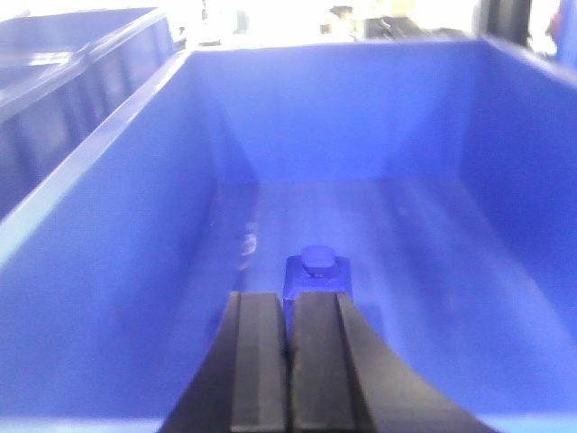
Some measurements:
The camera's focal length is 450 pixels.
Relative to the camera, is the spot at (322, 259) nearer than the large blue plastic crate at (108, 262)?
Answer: no
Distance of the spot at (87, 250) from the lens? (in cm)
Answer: The depth is 24.2 cm.
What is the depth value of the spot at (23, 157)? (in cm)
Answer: The depth is 40.8 cm.
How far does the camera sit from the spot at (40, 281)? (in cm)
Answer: Roughly 19.9 cm.
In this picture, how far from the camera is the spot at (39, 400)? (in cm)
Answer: Depth: 19.3 cm.
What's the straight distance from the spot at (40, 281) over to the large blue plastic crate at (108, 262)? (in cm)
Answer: approx 6.6 cm
